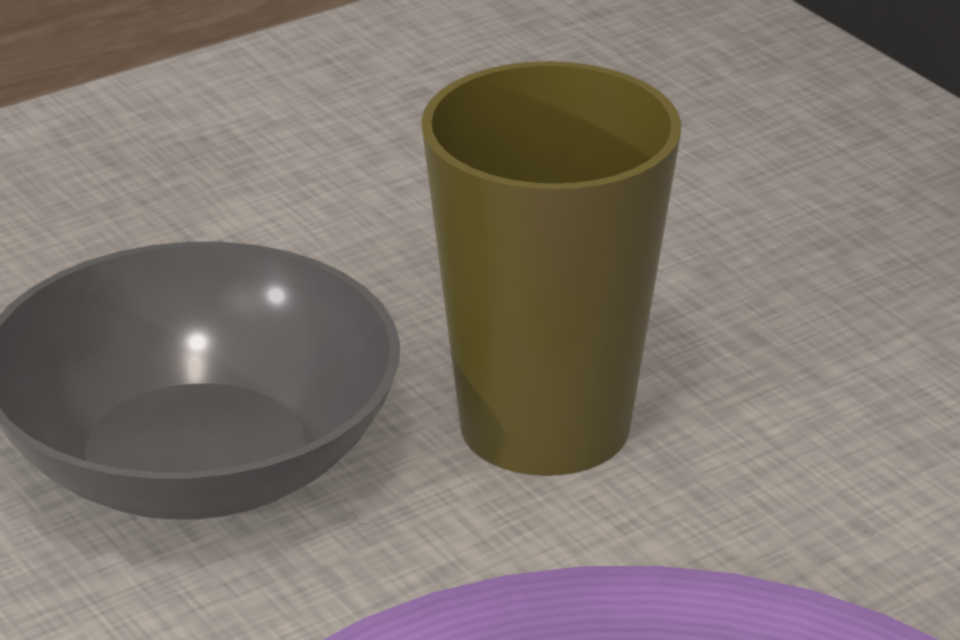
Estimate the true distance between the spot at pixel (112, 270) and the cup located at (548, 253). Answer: Approximately 160 mm.
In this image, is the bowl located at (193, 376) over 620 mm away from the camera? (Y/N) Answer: Y.
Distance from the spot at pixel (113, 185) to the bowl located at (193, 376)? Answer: Approximately 134 mm.
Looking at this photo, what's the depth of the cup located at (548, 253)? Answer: Approximately 786 mm.
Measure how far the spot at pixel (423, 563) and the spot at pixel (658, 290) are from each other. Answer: Approximately 166 mm.
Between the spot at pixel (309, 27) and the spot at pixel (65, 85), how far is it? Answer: Approximately 1265 mm.
